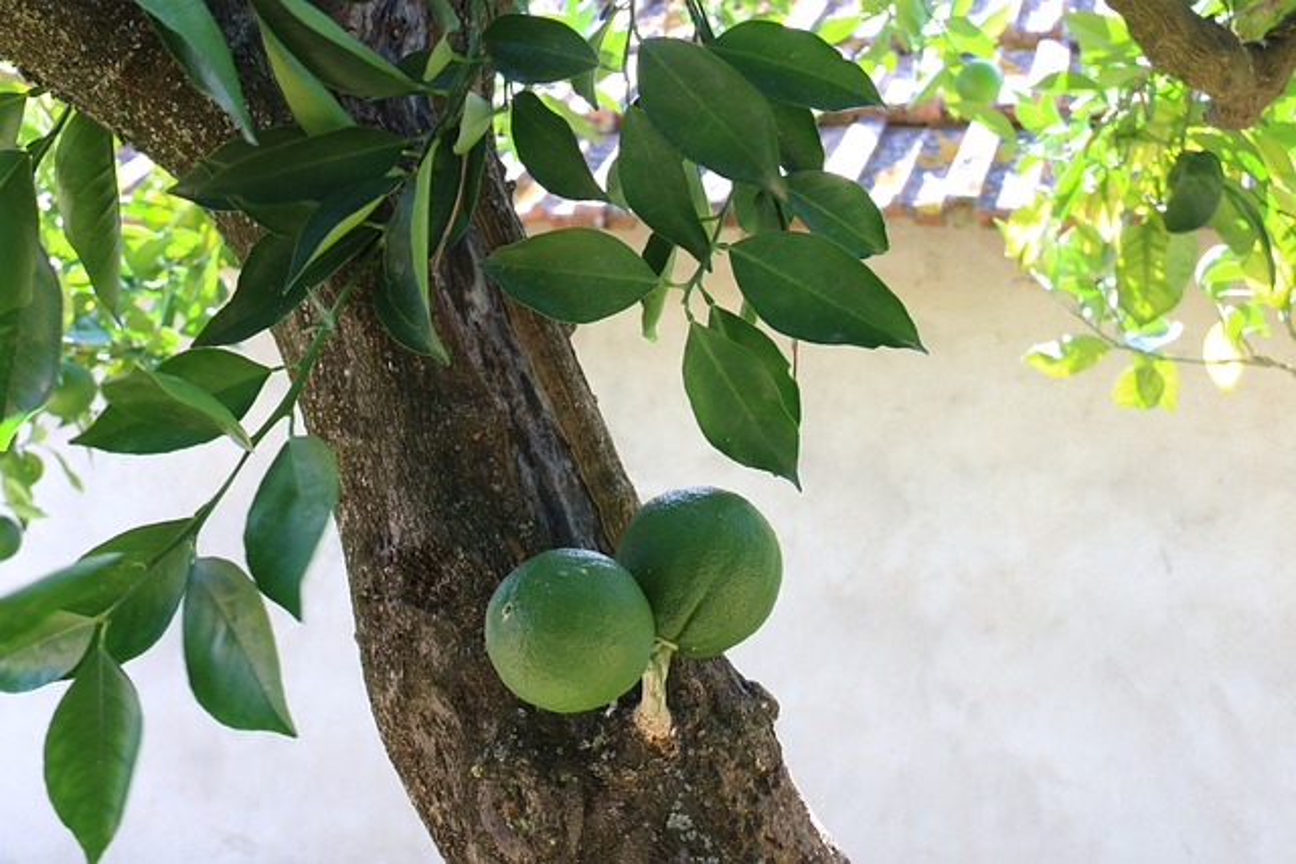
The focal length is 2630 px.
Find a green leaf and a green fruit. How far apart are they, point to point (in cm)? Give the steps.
Green leaf: at (302, 166), depth ≈ 108.2 cm
Green fruit: at (703, 567), depth ≈ 117.5 cm
Offset across the image ≈ 23.8 cm
Depth offset = 117.5 - 108.2 = 9.3 cm
Distance = √(offset across the image² + depth offset²) = √(23.8² + 9.3²) = 25.6 cm
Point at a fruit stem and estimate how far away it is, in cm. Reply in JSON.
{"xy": [655, 695], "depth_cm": 117.7}
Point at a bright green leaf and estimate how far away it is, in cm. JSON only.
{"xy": [231, 650], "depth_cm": 100.3}
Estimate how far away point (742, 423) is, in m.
1.103
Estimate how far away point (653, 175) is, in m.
1.108
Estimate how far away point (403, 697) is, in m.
1.217
